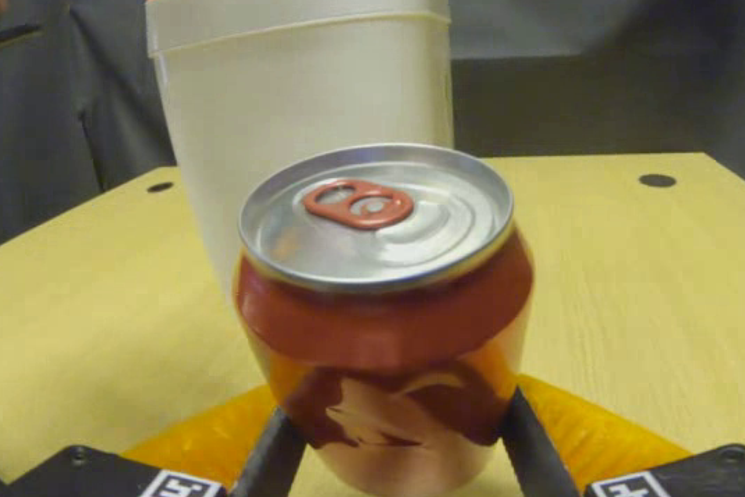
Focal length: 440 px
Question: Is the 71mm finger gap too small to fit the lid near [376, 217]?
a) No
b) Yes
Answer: a) No

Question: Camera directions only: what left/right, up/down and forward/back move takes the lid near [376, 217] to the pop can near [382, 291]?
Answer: 2mm to the right, 13mm down, 13mm back

